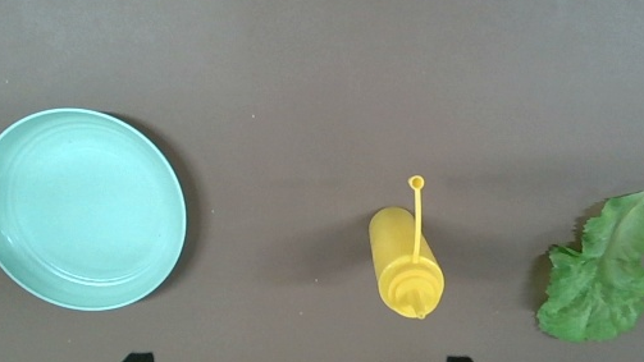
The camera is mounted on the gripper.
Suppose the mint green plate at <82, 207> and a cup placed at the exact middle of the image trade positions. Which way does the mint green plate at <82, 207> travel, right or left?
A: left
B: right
B
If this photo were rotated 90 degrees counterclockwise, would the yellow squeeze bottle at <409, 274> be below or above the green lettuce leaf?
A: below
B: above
A
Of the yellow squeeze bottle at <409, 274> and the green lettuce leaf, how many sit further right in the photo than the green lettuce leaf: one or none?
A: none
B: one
A
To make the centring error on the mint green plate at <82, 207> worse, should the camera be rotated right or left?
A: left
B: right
B
